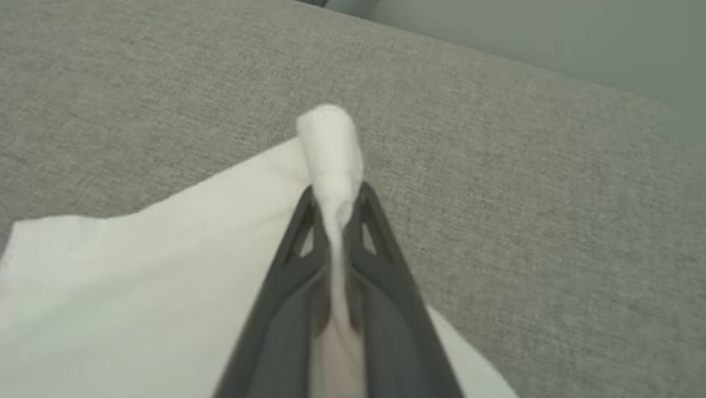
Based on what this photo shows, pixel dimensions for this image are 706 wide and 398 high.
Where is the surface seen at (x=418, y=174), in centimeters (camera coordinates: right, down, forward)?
(1.8, -0.7, 13.3)

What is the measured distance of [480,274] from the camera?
0.117 m

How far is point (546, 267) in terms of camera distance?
11.9cm

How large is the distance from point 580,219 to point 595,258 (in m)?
0.012

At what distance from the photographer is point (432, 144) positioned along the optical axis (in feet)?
0.465

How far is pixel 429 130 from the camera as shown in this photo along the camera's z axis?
146mm

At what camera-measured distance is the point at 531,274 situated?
0.118 metres

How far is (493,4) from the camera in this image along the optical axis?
0.386 meters

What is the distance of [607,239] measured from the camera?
0.126 metres

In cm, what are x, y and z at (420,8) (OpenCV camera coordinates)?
(6.1, -17.1, 40.9)

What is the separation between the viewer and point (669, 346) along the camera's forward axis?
0.114m

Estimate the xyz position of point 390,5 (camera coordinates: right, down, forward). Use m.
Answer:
(0.034, -0.177, 0.415)

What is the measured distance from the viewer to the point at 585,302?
0.116 metres
